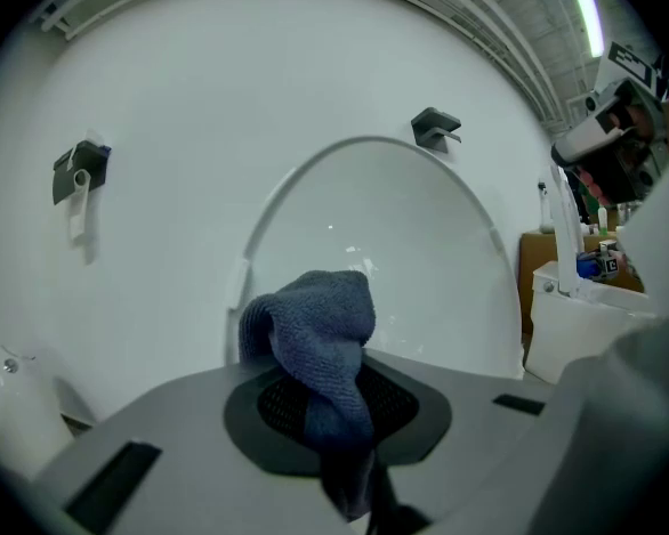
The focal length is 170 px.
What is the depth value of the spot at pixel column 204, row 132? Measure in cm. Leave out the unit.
29.4
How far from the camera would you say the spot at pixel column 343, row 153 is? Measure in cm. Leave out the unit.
14.1
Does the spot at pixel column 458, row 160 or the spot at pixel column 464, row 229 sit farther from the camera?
spot at pixel column 458, row 160
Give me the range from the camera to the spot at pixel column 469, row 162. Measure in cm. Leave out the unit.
56.3
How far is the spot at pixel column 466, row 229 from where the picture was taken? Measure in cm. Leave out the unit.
18.7
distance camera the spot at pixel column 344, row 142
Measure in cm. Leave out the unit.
13.6
